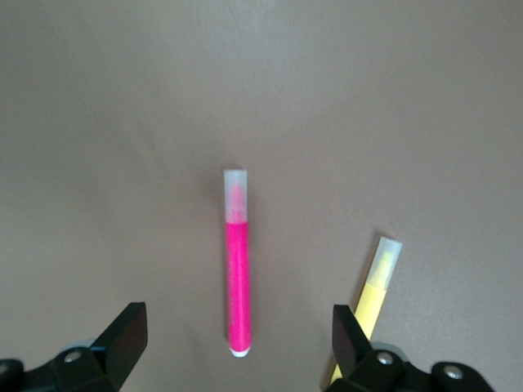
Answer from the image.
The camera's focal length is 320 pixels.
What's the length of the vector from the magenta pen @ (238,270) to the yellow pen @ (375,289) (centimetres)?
9.6 centimetres
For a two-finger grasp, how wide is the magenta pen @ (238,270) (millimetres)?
15 millimetres
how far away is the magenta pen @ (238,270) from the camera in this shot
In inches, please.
8.4 inches
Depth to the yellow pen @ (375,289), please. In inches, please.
8.6 inches
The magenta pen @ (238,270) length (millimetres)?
128 millimetres
